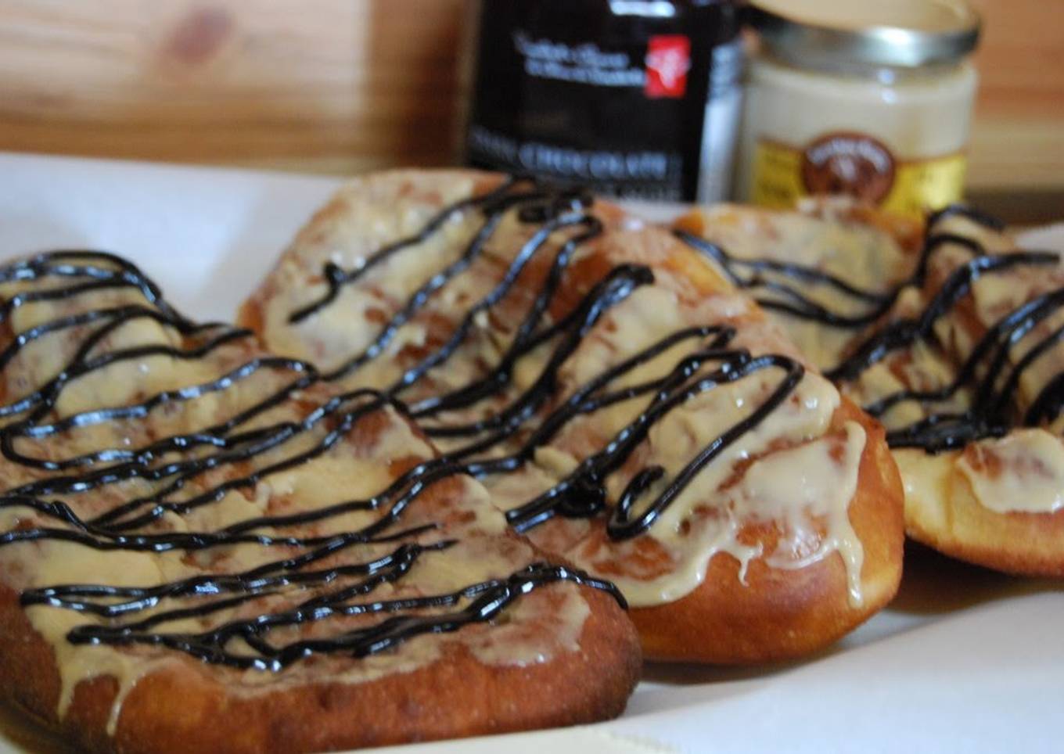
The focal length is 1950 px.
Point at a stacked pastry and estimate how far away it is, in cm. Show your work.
Location: (603, 405)
Edge pixels: (321, 213), (886, 597)
Size in pixels = sqrt((886 - 321)^2 + (597 - 213)^2) = 683 px
Real size ≈ 16.0 cm
Distance from the camera = focal length * real size / size in pixels = 1950 * 16.0 / 683 = 45.7 cm
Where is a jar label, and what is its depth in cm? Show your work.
Location: (856, 174)
Edge pixels: (753, 167), (962, 182)
Size in pixels = sqrt((962 - 753)^2 + (182 - 167)^2) = 210 px
Real size ≈ 6.2 cm
Distance from the camera = focal length * real size / size in pixels = 1950 * 6.2 / 210 = 57.6 cm
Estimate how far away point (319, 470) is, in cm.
43.8
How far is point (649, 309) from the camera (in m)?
0.47
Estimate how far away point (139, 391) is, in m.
0.45
